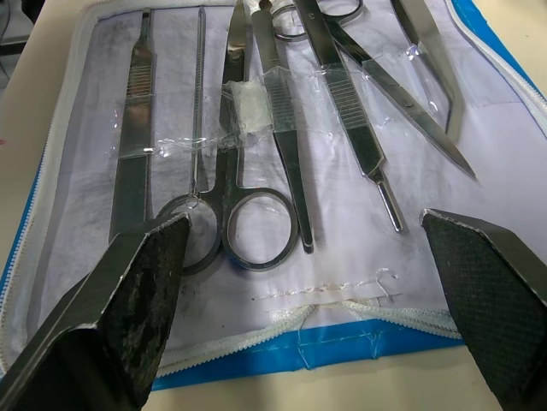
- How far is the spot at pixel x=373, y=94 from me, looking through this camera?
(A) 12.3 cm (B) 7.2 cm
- A
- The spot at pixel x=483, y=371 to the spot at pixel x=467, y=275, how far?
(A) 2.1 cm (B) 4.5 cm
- A
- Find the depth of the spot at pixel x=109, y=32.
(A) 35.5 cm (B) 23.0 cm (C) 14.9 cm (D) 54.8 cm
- C
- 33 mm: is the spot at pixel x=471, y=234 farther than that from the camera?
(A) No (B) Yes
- B
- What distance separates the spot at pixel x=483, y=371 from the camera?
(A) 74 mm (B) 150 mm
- A
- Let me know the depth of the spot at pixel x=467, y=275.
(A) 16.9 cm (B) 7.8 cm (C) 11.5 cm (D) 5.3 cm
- B
